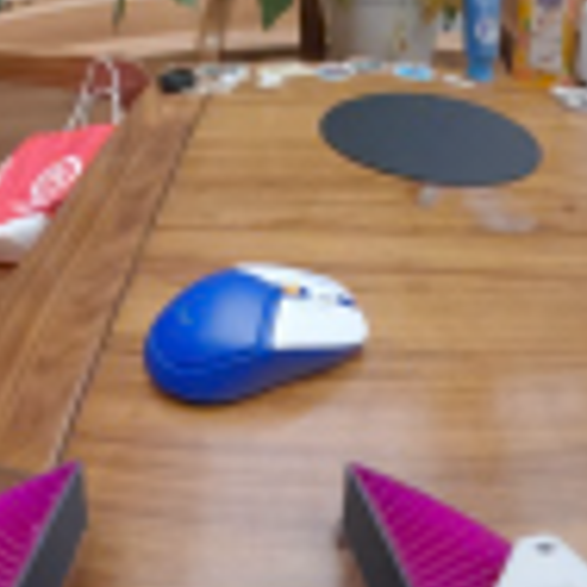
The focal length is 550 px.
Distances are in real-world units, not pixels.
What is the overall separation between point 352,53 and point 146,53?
824 millimetres

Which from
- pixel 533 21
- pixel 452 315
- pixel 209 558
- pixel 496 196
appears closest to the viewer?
pixel 209 558

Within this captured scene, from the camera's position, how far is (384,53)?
1025 mm

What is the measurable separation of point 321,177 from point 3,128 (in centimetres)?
174.1

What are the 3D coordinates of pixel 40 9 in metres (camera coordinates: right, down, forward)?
(-1.052, -1.231, 1.938)

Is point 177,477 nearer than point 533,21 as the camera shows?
Yes

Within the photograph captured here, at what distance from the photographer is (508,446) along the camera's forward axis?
228mm

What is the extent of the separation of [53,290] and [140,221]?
86 millimetres

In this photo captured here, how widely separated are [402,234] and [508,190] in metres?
0.119

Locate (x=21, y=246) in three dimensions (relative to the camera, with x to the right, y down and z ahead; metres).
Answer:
(-0.306, -0.052, 0.565)

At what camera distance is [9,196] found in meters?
0.700

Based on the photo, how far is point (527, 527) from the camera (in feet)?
0.642

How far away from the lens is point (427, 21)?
978mm

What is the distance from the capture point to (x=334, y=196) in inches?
15.63

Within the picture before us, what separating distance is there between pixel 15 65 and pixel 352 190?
701 mm

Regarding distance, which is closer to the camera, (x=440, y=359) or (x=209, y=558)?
(x=209, y=558)

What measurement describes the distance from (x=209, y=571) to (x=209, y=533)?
17 mm

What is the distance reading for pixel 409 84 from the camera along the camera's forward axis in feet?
1.996

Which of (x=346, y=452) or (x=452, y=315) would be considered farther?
(x=452, y=315)

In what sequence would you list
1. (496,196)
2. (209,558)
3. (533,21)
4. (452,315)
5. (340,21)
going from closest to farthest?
(209,558), (452,315), (496,196), (533,21), (340,21)

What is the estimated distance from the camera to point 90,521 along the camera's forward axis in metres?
0.196

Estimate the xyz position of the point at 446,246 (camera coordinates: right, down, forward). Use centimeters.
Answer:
(10.1, -3.0, 34.9)

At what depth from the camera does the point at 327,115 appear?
0.516 meters
